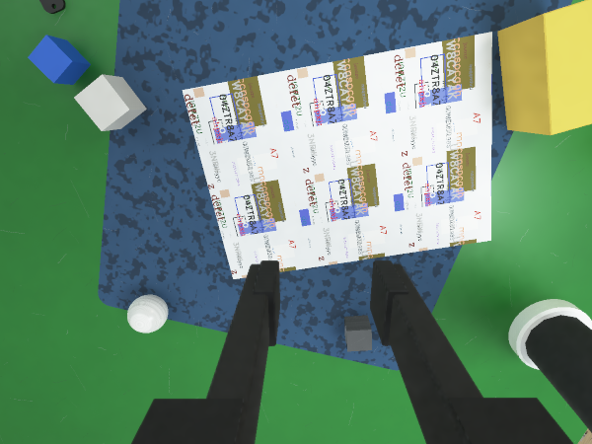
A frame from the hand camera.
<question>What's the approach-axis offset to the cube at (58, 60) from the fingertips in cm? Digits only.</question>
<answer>20.4</answer>
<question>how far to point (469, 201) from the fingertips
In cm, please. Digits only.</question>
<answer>28.2</answer>
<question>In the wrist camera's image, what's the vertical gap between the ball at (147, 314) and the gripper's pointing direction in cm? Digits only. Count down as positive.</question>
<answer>14.1</answer>
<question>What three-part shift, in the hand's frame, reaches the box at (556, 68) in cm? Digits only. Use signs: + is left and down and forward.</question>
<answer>-18.7, -10.1, 15.7</answer>
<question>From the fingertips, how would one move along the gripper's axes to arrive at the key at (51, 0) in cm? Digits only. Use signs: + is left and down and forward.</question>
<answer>23.5, -16.4, 22.9</answer>
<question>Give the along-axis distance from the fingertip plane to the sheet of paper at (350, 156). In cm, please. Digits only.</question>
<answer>22.7</answer>
